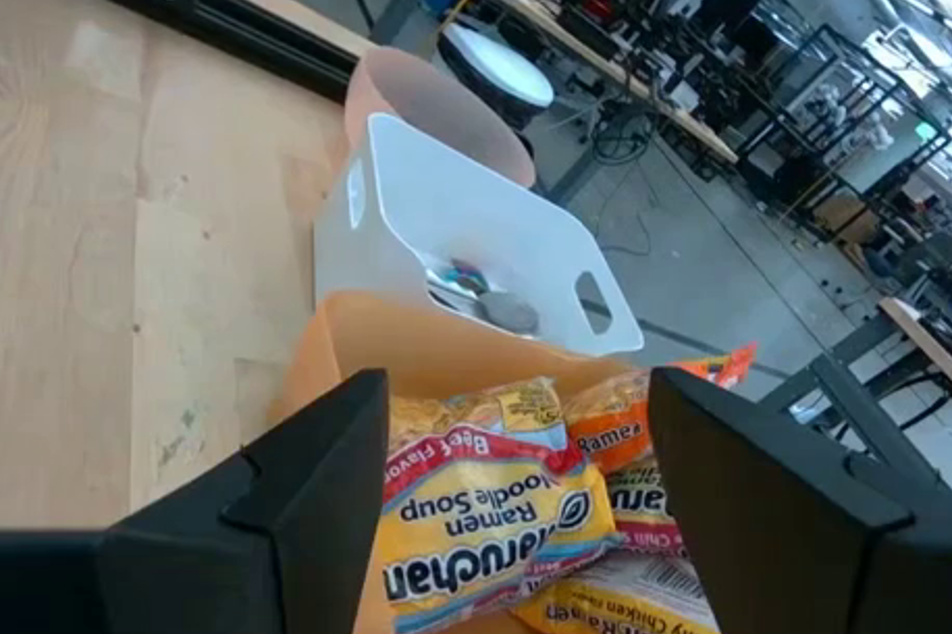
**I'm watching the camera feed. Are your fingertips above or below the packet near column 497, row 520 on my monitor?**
above

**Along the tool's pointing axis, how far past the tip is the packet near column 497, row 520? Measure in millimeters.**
118

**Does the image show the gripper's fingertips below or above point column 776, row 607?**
above

